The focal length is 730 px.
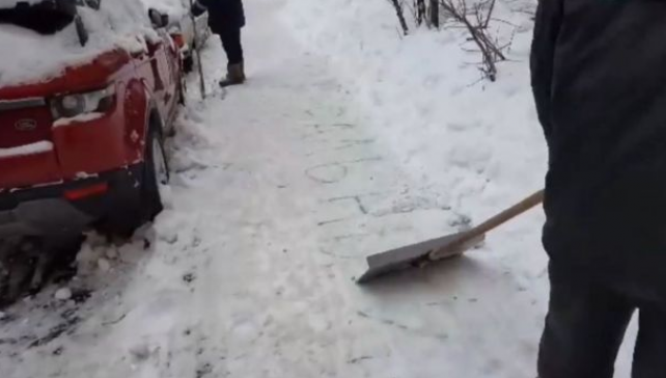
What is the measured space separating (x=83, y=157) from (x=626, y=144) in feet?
9.56

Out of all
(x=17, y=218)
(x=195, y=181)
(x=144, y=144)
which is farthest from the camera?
(x=195, y=181)

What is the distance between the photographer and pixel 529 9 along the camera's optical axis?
329 inches

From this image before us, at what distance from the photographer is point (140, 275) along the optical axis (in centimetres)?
425

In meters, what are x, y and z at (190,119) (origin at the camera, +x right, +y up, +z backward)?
(-1.40, 0.68, -7.23)

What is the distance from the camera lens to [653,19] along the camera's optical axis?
1.61 m

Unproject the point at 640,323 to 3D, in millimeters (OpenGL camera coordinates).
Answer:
(843, -368, -2013)

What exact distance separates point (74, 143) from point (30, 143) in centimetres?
21

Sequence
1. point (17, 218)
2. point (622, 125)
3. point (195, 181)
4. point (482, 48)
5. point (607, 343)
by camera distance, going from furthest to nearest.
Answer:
point (482, 48), point (195, 181), point (17, 218), point (607, 343), point (622, 125)

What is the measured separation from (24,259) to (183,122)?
2.83 m

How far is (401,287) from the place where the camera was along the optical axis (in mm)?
4039

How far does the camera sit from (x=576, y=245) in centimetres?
196

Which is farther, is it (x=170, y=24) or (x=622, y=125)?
(x=170, y=24)

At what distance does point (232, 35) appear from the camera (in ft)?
29.8

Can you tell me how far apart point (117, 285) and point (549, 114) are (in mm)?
2904

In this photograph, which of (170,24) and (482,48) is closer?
(482,48)

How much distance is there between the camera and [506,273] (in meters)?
4.09

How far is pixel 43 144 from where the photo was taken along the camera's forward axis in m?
3.77

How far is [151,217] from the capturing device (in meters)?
4.81

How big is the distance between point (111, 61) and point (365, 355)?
207 centimetres

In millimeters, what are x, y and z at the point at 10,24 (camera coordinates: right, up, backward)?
(-1753, 895, -4000)

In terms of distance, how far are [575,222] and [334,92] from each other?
20.4 feet

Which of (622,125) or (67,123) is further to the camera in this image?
(67,123)
